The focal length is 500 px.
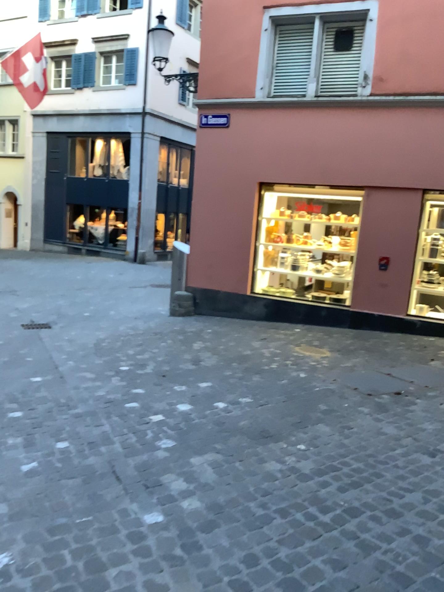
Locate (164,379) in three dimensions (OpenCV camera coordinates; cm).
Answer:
(-53, 83, 460)

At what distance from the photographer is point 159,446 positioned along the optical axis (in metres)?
3.14

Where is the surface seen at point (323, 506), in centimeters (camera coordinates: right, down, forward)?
(51, 107, 244)

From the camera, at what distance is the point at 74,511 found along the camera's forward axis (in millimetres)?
2330

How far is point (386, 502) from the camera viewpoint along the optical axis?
98.7 inches

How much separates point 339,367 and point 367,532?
274cm

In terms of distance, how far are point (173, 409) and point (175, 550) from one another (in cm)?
175

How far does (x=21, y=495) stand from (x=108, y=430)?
93cm

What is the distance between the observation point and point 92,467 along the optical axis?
111 inches

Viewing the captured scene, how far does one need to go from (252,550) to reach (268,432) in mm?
1345

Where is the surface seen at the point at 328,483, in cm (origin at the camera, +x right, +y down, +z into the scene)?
(58, 105, 269)

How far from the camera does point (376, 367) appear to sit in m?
4.87

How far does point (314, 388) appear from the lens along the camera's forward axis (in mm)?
4312

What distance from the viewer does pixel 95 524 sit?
2.22 metres

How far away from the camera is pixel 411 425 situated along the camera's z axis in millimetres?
3520

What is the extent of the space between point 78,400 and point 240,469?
167 centimetres

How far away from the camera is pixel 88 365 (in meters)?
4.98
